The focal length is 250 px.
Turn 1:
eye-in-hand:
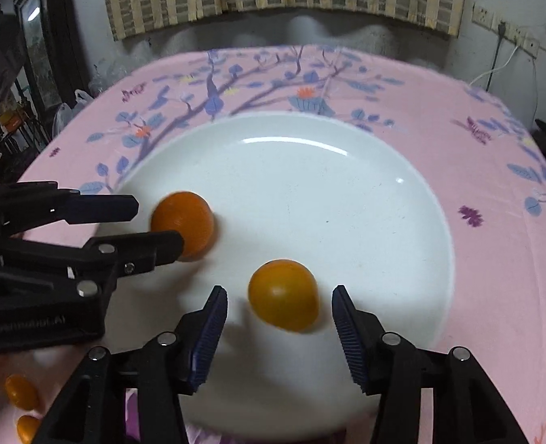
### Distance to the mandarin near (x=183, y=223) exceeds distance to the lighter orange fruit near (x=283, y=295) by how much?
1.2 inches

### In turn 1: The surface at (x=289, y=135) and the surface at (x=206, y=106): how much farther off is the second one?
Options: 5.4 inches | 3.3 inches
3.3 inches

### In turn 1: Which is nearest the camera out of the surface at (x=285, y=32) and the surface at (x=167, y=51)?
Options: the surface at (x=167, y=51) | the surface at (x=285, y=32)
the surface at (x=285, y=32)

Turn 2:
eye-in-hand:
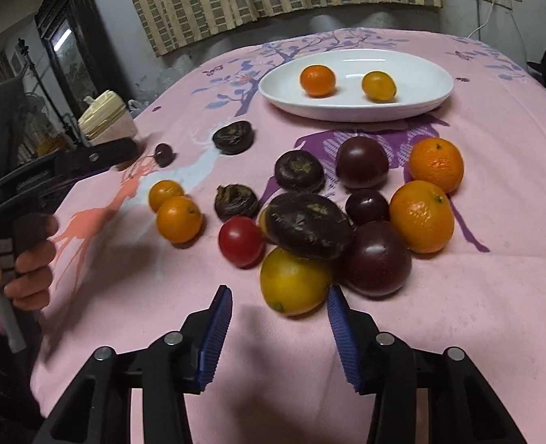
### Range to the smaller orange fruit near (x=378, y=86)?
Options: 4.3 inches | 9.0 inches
9.0 inches

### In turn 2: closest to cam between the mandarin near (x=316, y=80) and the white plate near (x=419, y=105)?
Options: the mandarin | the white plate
the white plate

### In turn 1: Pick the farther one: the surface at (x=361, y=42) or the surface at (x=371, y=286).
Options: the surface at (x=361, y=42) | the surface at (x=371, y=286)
the surface at (x=361, y=42)

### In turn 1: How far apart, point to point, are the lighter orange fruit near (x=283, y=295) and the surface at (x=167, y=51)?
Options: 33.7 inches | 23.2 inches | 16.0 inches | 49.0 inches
49.0 inches

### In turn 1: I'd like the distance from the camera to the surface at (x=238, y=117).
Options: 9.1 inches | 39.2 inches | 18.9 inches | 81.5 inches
9.1 inches

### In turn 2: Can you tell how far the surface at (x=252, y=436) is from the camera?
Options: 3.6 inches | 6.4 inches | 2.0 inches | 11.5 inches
3.6 inches

